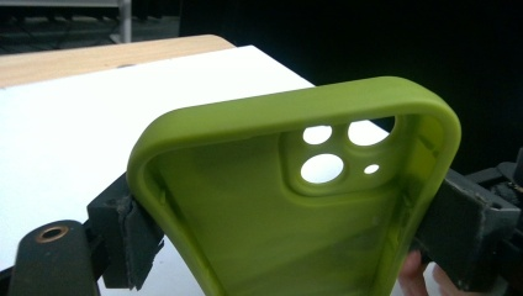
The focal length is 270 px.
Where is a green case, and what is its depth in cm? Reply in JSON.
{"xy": [296, 204], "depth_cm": 8.5}
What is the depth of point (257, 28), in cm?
125.8
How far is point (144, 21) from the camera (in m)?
2.068
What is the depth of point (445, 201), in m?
0.073
